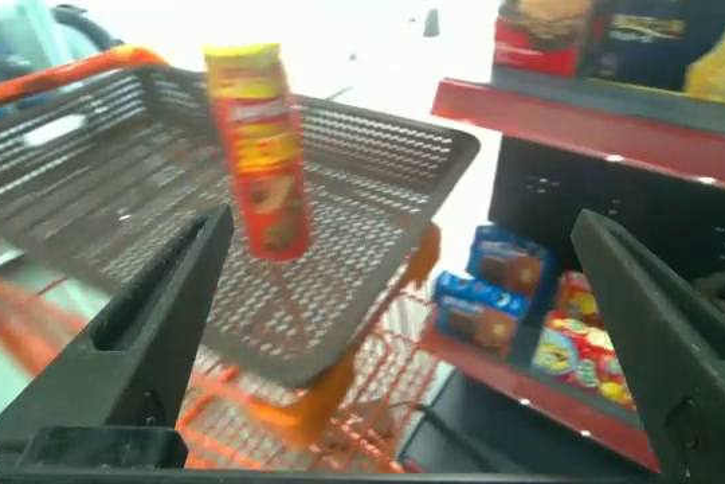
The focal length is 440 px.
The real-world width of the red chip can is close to 0.06 m.
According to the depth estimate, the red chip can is 0.35 m from the camera.
